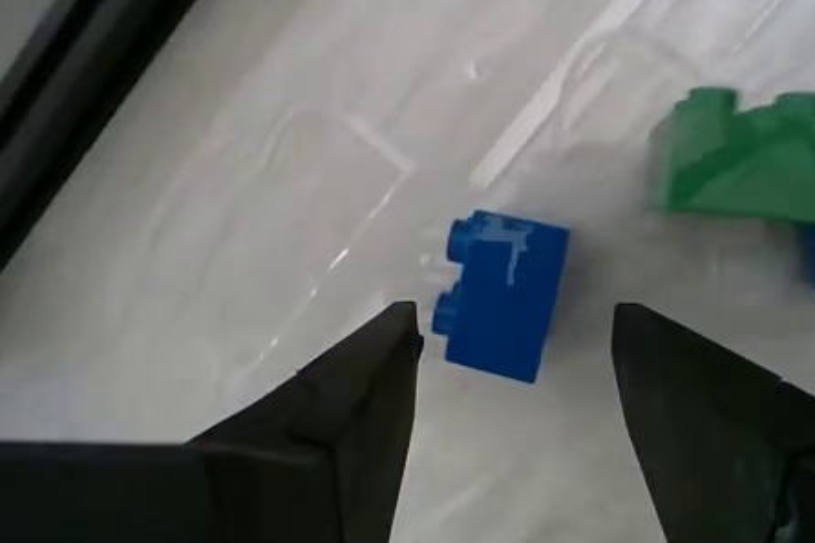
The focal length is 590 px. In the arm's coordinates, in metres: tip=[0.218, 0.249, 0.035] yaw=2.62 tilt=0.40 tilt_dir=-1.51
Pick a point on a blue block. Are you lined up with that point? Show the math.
Blue block: pixel (494, 313)
Going straight down, the gripper lands at: (506, 323)
Offset right in the picture ≈ -0.002 m
Offset up in the picture ≈ 0.002 m
Picture right, in the arm's axes = (cos(yaw), sin(yaw)) = (cos(2.62), sin(2.62)) = (-0.867, 0.498)
Picture up, in the arm's axes = (-sin(yaw), cos(yaw)) = (-0.498, -0.867)
Move = offset right * picture right + offset up * picture up = -0.002 * (-0.867, 0.498) + 0.002 * (-0.498, -0.867) = (0.001, -0.003) m
Target = tip + move = (0.218, 0.249) + (0.001, -0.003) = (0.219, 0.246) m
Distance to move = sqrt(0.001^2 + (-0.003)^2) = 0.003 m
Lined up (within 0.02 m)? 0.003 < 0.02, so yes
